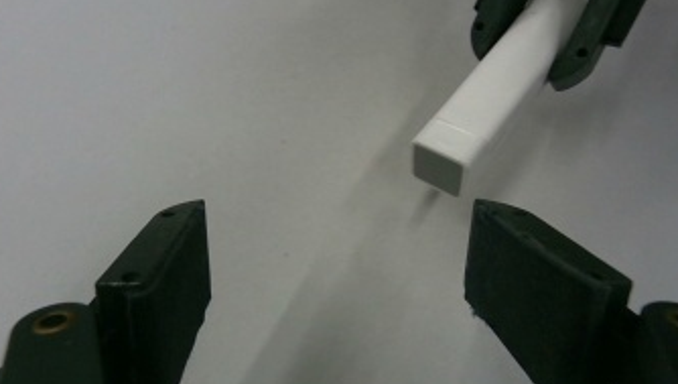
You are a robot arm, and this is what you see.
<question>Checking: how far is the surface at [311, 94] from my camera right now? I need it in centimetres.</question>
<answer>20.5 cm</answer>
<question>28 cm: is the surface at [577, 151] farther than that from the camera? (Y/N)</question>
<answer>N</answer>
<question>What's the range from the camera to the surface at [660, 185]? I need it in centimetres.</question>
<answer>17.5 cm</answer>
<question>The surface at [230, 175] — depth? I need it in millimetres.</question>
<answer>175 mm</answer>
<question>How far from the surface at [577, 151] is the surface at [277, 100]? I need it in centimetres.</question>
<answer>12.8 cm</answer>
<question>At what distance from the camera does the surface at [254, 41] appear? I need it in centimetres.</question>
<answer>22.9 cm</answer>
